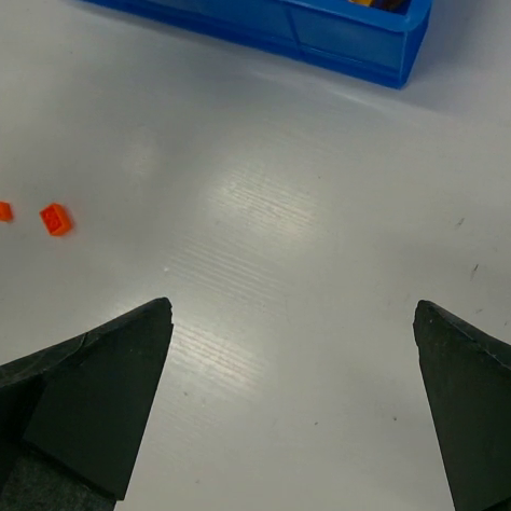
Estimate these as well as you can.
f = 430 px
[request] If someone accidentally deleted half the image and the small orange lego at pixel x=56, y=220 vanished, which half went, right or left? Format: JSON
[reply] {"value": "left"}
[request] To centre the small orange lego at pixel x=56, y=220 by extending the frame, which side should I extend, right or left? Format: JSON
[reply] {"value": "left"}
